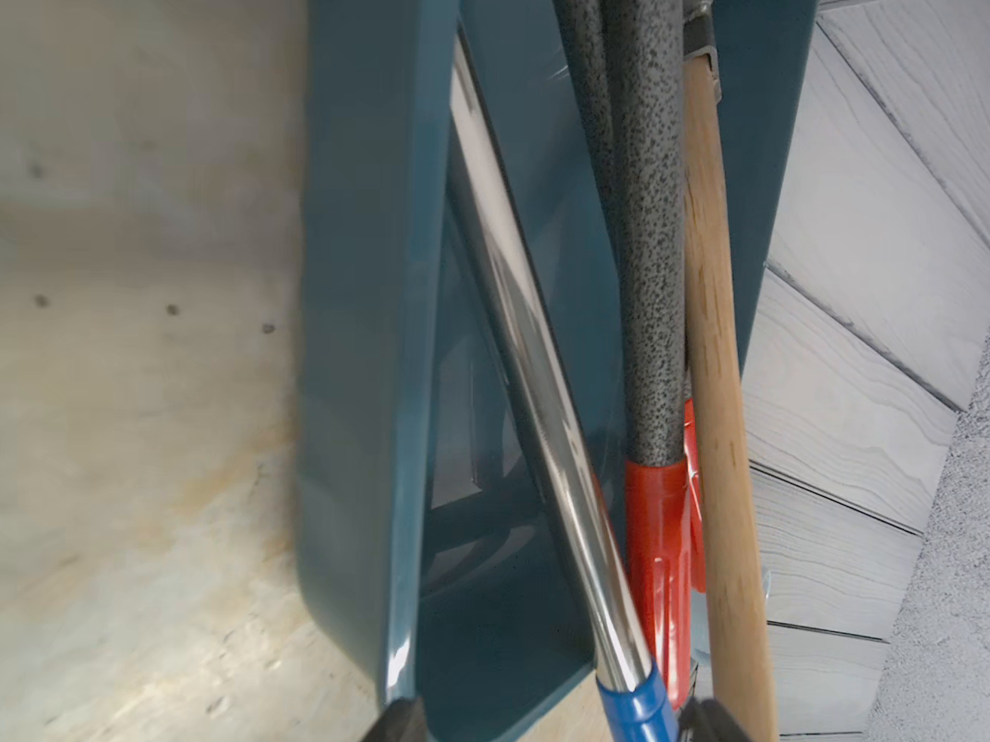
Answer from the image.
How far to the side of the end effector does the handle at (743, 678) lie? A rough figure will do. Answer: Right by 6 centimeters
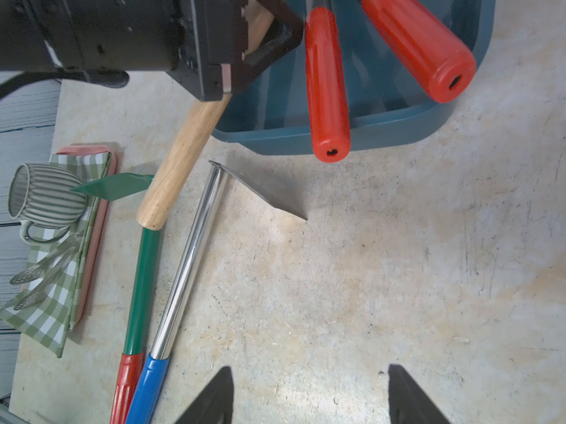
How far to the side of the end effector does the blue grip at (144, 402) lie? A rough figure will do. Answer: Left by 21 centimeters
